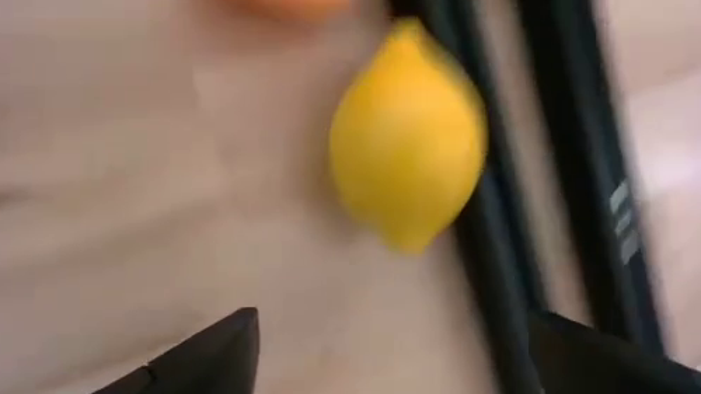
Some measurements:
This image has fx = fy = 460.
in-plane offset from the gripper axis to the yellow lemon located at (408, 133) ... right by 1 cm, then up by 4 cm
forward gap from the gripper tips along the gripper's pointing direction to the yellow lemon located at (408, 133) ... 3 cm
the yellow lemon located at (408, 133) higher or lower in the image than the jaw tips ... higher
